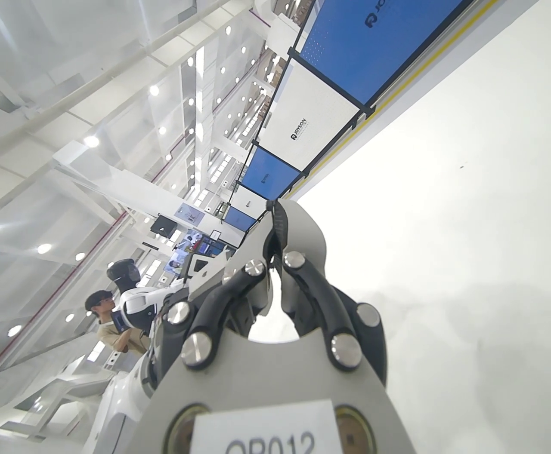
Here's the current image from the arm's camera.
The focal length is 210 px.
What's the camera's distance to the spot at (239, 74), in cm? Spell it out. Six hundred ninety centimetres
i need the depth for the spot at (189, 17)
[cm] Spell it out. Five hundred ten centimetres
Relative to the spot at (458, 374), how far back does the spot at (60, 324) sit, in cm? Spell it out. Five hundred fifty-five centimetres
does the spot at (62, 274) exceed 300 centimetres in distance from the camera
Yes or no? Yes
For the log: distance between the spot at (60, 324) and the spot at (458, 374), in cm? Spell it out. Nine hundred thirty-one centimetres
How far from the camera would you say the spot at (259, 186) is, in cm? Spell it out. Three hundred sixty-six centimetres
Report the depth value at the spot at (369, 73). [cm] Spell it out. One hundred eighty-one centimetres
